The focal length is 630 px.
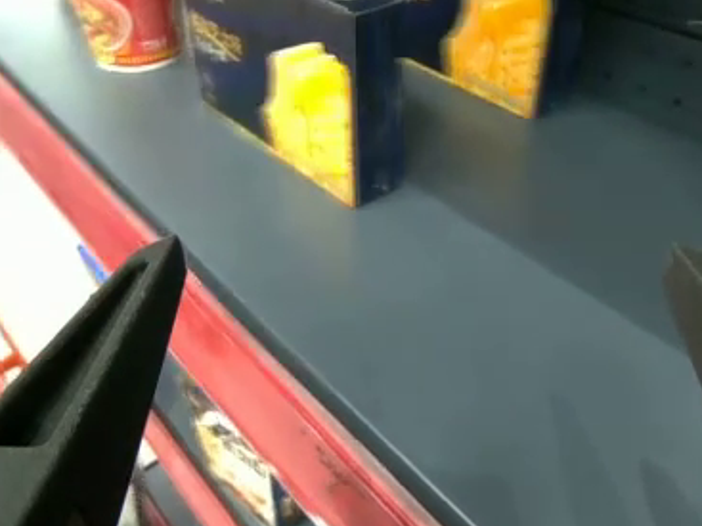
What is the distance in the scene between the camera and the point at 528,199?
31.5cm

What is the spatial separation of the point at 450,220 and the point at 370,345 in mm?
84

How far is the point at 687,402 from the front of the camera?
0.230m

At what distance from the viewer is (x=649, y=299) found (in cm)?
26.7

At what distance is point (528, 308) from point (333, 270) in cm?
8.8

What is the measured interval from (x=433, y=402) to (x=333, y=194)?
132 mm

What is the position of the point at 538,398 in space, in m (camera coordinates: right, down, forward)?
(0.072, 0.052, 0.234)

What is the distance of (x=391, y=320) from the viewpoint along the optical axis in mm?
263

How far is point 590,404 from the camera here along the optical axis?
0.758ft

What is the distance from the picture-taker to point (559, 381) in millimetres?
238

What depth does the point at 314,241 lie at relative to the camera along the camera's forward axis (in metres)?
0.300

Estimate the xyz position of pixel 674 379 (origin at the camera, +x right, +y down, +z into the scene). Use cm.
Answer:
(12.7, 4.6, 23.6)

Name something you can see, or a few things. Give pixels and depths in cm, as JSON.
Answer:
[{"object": "grey shelf", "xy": [542, 318], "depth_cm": 26.0}]

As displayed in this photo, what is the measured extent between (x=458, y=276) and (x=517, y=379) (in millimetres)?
58

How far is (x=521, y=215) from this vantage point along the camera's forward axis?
1.007ft
